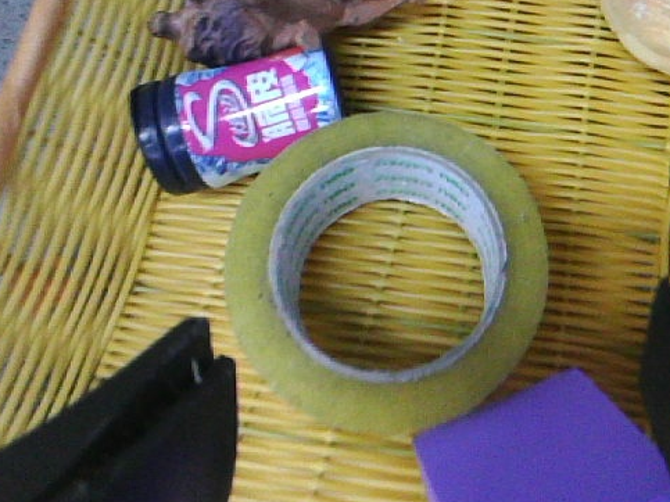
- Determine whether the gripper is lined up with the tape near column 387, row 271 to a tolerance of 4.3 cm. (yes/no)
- no
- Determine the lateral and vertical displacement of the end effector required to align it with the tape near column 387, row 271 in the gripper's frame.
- 0.018 m left / 0.066 m down
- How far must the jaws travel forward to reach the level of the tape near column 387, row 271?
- approximately 0.154 m
